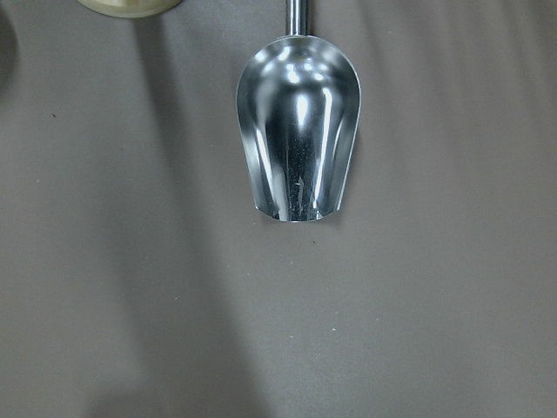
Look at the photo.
- please estimate depth for the metal scoop seen at 298,131
- about 31.4 cm
- Depth to the spot at pixel 422,92, please.
- about 34.9 cm
- How much distance separates the camera from the spot at pixel 221,27?
- about 34.7 cm
